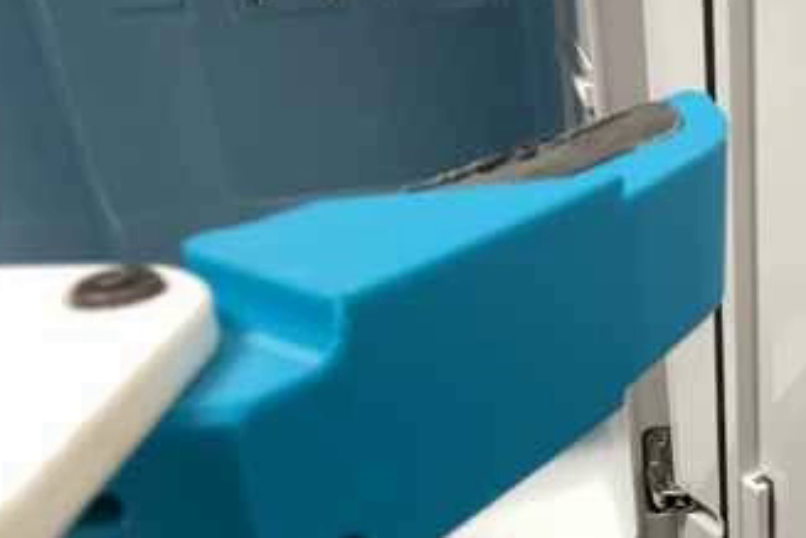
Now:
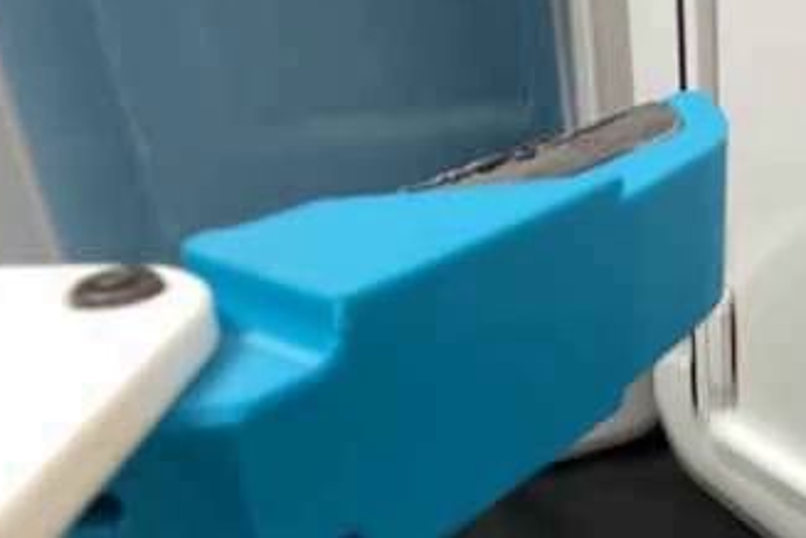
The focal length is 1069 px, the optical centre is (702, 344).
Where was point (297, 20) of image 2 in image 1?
[291, 118]
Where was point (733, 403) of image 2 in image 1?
out of view
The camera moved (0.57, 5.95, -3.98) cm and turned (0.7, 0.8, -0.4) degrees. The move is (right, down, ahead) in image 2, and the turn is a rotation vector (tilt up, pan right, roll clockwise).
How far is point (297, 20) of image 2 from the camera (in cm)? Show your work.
Same point in image 1: (291, 118)
Lens distortion: small
Corrected for the turn = (291, 118) rotated by (-0.7, -0.8, 0.4) degrees = (276, 127)
Shift in y = 127 - 20 = 107 px
Pixels from centre = 127 - 344 = -217 px
Depth = (focal length * move down - pixels from centre * move ahead) / shift = (1069 * 5.95 - (-217) * (-3.98)) / 107 = (6360.55 - 863.66) / 107 = 5496.89 / 107 = 51.4 cm
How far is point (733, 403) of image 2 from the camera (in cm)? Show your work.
Same point in image 1: out of view, so can't triangulate
Estimated depth ≈ 37.6 cm
